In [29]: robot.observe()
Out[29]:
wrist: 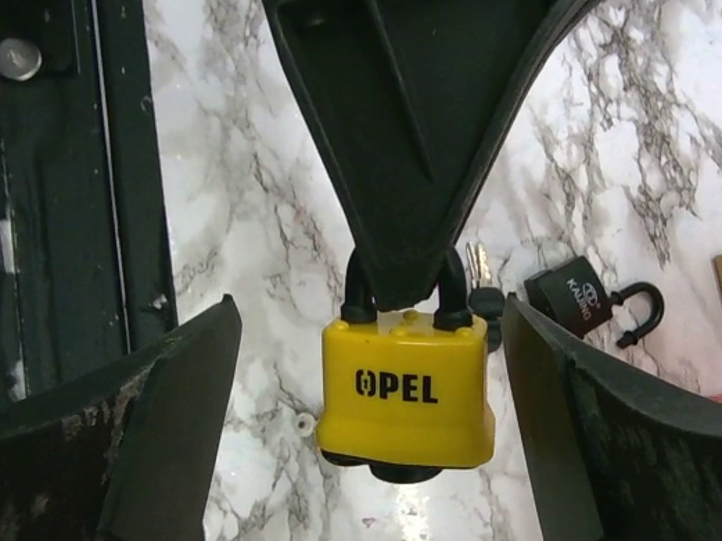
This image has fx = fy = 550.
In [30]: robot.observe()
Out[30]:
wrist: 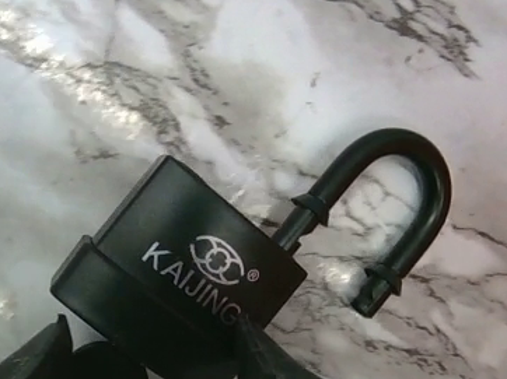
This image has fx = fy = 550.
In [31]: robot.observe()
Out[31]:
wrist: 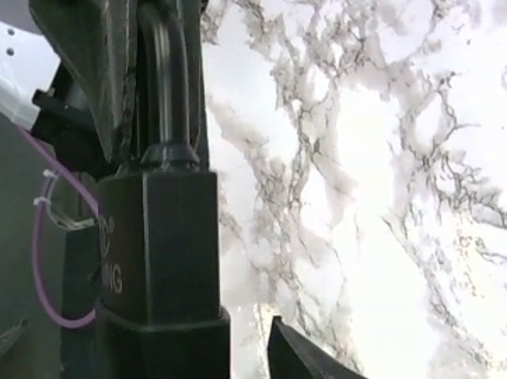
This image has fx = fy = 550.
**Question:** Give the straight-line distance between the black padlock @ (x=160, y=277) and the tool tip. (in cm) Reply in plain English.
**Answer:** The gap between the jaw tips and the black padlock @ (x=160, y=277) is about 4.4cm.

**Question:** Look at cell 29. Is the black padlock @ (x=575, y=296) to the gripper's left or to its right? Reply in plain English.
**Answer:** To bring the tool in line with the black padlock @ (x=575, y=296), nudge it right.

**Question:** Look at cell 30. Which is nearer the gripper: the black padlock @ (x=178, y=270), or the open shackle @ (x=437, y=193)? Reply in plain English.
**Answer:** Comparing distances from the fingertips to the black padlock @ (x=178, y=270) and to the open shackle @ (x=437, y=193), the shorter one belongs to the black padlock.

